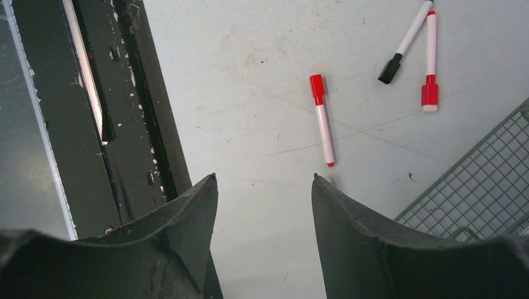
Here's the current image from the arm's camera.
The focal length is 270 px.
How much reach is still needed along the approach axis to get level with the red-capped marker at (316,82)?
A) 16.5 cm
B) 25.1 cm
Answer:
A
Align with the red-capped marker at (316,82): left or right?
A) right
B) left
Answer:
A
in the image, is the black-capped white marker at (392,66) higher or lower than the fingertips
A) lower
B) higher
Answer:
B
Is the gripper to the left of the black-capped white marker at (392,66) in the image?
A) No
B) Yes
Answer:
B
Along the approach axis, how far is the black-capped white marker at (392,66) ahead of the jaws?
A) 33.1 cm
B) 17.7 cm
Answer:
B
